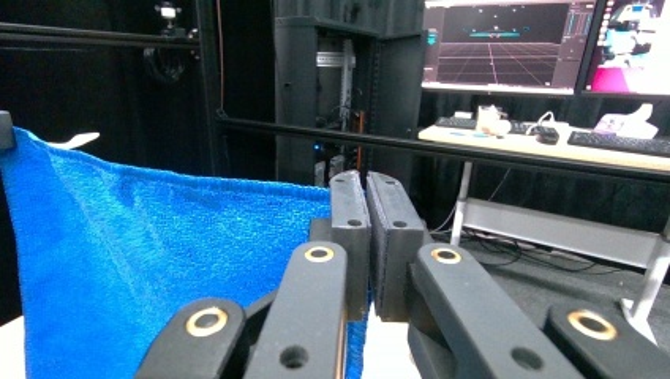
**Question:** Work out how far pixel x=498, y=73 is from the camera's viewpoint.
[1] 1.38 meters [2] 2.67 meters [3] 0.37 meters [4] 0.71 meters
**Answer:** 1

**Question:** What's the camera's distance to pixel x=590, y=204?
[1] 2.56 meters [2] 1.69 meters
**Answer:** 2

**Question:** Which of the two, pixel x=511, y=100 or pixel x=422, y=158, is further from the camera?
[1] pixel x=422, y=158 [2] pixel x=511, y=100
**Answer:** 1

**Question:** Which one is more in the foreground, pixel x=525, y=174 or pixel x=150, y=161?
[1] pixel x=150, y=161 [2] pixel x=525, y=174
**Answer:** 1

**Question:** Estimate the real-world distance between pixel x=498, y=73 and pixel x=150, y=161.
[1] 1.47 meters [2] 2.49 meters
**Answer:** 1

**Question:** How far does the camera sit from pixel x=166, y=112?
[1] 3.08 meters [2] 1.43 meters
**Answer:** 2

